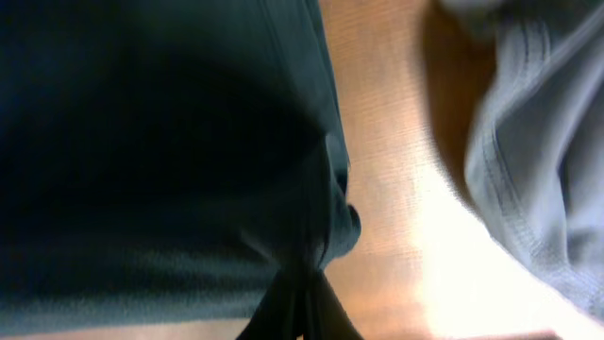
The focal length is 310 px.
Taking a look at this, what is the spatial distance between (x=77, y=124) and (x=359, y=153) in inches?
7.42

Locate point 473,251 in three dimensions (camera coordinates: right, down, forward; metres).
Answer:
(0.130, 0.062, 0.228)

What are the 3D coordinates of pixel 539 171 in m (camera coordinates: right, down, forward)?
(0.129, 0.001, 0.163)

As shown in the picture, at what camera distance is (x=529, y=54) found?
0.14m

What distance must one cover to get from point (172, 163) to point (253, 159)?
2.23 inches

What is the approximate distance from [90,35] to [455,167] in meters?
0.24

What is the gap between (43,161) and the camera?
0.21 m

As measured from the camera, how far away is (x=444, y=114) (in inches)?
7.45

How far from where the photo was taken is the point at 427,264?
235 millimetres

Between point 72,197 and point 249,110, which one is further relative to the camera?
point 72,197

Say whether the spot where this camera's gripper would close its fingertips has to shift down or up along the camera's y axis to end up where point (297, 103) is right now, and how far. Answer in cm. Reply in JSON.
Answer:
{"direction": "up", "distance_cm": 7.6}

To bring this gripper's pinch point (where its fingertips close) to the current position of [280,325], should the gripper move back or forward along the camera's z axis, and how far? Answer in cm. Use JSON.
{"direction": "back", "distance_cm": 3.6}

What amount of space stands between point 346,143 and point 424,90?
56mm

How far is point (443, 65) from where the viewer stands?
0.584ft

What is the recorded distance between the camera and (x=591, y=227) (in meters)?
0.19

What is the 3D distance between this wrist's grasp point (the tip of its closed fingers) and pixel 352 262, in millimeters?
155

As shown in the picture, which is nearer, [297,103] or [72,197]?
[297,103]

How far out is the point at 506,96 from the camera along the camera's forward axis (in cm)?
14.6

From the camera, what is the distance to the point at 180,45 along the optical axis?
0.18 metres

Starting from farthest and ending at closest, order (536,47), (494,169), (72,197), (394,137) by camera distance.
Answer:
(72,197) > (394,137) > (494,169) > (536,47)

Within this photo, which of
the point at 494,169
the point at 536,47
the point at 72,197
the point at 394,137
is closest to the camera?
the point at 536,47

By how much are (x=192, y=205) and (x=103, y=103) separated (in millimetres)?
87

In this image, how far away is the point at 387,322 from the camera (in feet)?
0.86

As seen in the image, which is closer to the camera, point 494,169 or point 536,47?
point 536,47

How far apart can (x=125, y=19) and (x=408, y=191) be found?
20.6cm

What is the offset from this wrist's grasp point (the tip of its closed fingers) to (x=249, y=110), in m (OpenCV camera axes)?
(-0.031, -0.072, 0.098)

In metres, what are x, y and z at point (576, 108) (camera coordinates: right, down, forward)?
(0.134, -0.029, 0.146)
